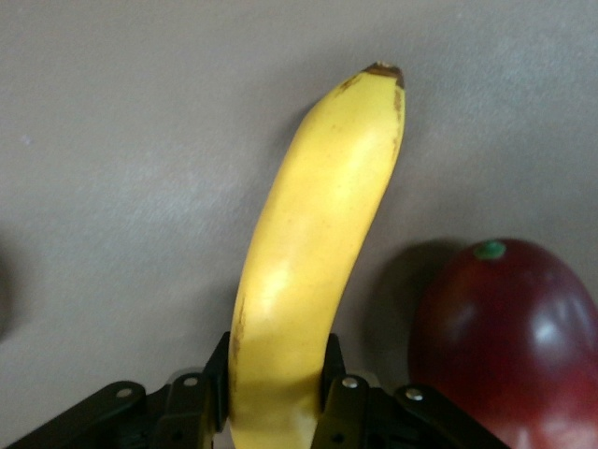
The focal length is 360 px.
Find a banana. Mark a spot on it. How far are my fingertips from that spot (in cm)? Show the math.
Where the fingertips would meet: pixel (279, 365), depth ~ 16.4 cm
Banana: pixel (337, 167), depth ~ 10.7 cm
Ahead = object depth - fingertip depth = 10.7 - 16.4 = -5.7 cm
Right of the fingertips ~ 2.1 cm
Down from the fingertips ~ -8.0 cm
Straight-line distance = sqrt(ahead**2 + right**2 + down**2) = sqrt((-5.7)**2 + 2.1**2 + (-8.0)**2) = 10.0 cm
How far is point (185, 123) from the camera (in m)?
0.148
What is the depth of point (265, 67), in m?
0.142
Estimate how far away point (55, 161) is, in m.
0.154
